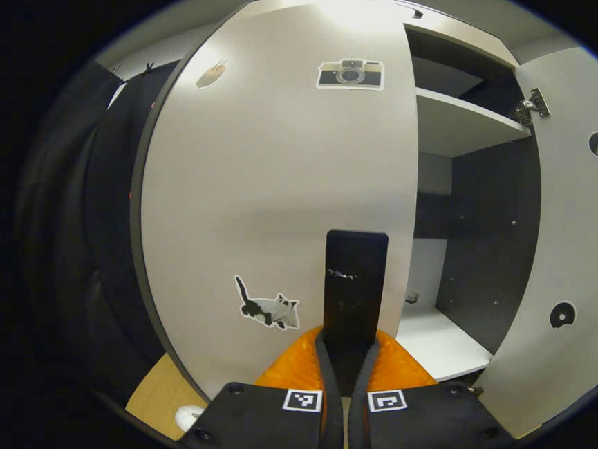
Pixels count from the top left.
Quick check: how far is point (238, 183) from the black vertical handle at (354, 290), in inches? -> They're about 4.3 inches apart.
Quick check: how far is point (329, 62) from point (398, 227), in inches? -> They're about 6.5 inches apart.
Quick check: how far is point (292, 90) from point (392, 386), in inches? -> They're about 8.4 inches apart.
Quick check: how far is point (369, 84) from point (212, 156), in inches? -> They're about 5.3 inches apart.
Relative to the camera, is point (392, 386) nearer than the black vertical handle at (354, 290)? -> Yes.
